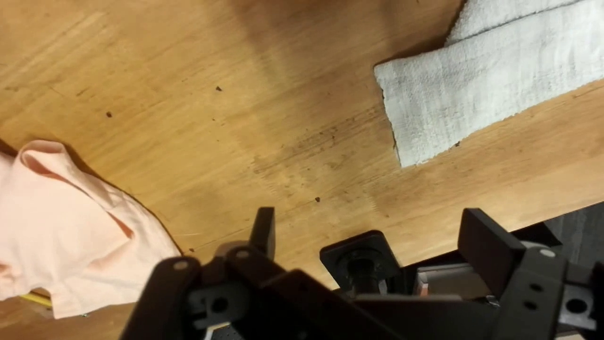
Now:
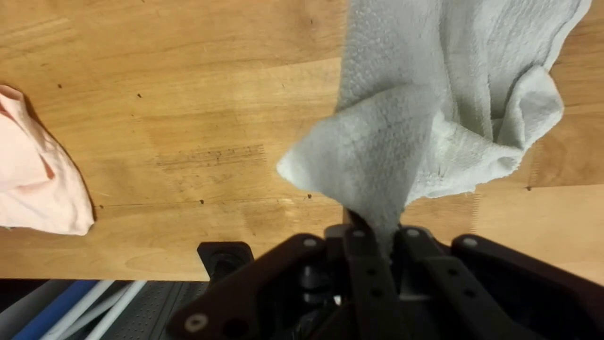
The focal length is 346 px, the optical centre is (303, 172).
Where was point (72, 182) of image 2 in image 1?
[153, 233]
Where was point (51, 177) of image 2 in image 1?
[130, 236]
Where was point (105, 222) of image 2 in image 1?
hidden
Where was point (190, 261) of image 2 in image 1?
[311, 274]
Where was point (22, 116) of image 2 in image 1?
[73, 172]
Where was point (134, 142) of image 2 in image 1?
[220, 155]
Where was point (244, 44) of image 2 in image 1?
out of view
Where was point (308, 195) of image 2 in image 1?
[456, 144]
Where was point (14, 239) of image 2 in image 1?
[94, 324]
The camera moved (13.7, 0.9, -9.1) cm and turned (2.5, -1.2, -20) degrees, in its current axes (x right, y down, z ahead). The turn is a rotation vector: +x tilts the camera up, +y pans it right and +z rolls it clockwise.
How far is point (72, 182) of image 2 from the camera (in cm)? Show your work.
Match in image 1: (153, 233)
Lens distortion: small
With the camera's turn undone = (153, 233) rotated by (-2.5, 1.2, 20) degrees = (146, 194)
Parallax in x = 146 - 72 = 74 px
Pixels from centre = 146 - 303 = -157 px
Depth = (focal length * move right - pixels from centre * move ahead) / parallax = (346 * 13.7 - (-157) * (-9.1)) / 74 = (4740.2 - 1428.7) / 74 = 3311.5 / 74 = 44.8 cm
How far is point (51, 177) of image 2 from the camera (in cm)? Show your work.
Match in image 1: (130, 236)
Lens distortion: small
With the camera's turn undone = (130, 236) rotated by (-2.5, 1.2, 20) degrees = (124, 189)
Parallax in x = 124 - 51 = 73 px
Pixels from centre = 124 - 303 = -179 px
Depth = (focal length * move right - pixels from centre * move ahead) / parallax = (346 * 13.7 - (-179) * (-9.1)) / 73 = (4740.2 - 1628.9) / 73 = 3111.3 / 73 = 42.6 cm
